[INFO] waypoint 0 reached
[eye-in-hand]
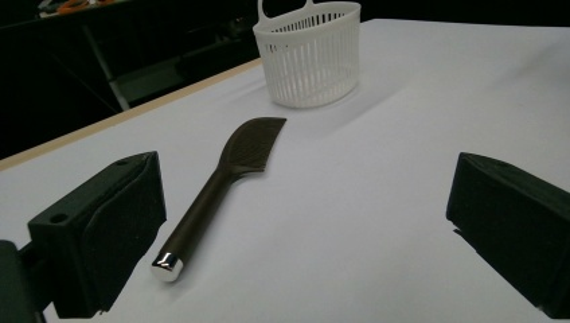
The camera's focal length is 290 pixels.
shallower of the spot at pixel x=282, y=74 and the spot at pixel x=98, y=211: spot at pixel x=98, y=211
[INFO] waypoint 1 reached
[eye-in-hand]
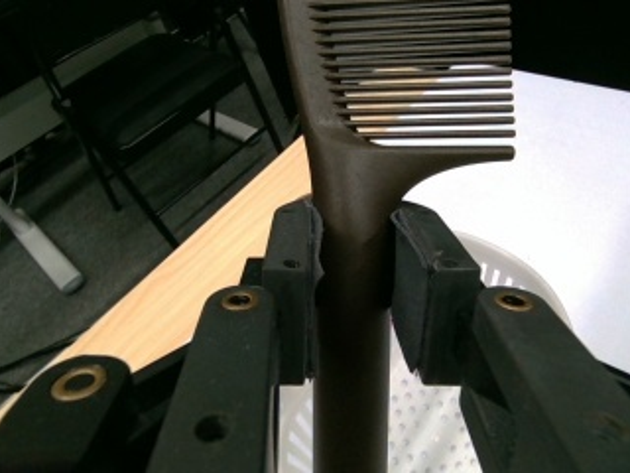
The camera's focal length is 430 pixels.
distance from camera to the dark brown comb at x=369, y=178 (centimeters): 9.7
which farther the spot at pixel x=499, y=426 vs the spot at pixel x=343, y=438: spot at pixel x=343, y=438
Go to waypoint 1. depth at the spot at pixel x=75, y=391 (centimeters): 6.1
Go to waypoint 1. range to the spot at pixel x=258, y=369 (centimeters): 5.9
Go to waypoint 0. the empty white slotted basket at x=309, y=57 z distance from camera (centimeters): 31.4
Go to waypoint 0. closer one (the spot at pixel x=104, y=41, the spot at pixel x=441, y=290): spot at pixel x=441, y=290
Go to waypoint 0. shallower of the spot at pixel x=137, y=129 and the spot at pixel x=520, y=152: spot at pixel x=520, y=152
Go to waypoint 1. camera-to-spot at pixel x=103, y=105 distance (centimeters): 102.7
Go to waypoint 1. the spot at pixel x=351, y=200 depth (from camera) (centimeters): 9.8
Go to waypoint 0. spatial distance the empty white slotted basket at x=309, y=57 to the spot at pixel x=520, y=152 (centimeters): 21.2
